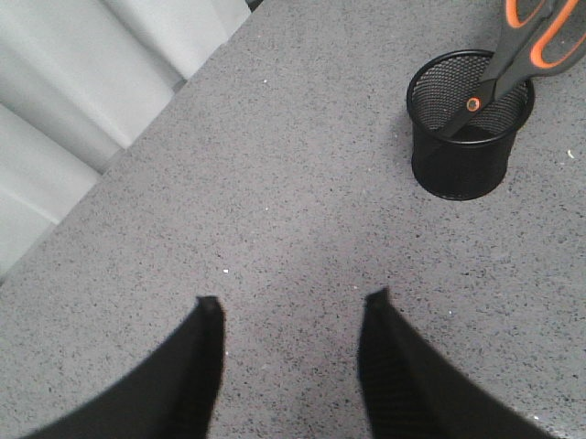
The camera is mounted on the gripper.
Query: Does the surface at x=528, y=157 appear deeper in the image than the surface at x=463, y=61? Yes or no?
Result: Yes.
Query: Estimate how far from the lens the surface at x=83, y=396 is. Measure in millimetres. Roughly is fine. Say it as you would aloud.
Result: Three hundred ninety-three millimetres.
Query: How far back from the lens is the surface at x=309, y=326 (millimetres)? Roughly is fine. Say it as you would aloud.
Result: Three hundred seventy-seven millimetres.
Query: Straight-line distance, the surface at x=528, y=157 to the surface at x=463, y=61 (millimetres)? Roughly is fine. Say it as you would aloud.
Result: One hundred sixteen millimetres.
